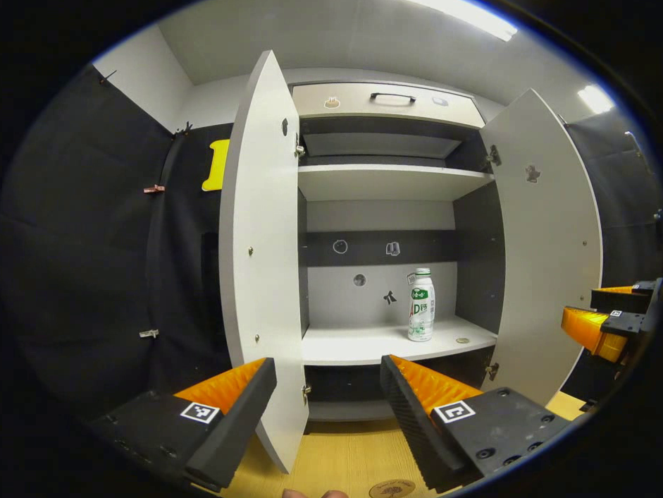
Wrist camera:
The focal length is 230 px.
The image puts pixel 387,420 at a depth of 0.444 m.
The depth at pixel 252,418 is 0.079 m.
Pixel 494,207 sits 0.472 m from the camera.
The distance from pixel 397,408 to pixel 333,129 is 0.642 m.
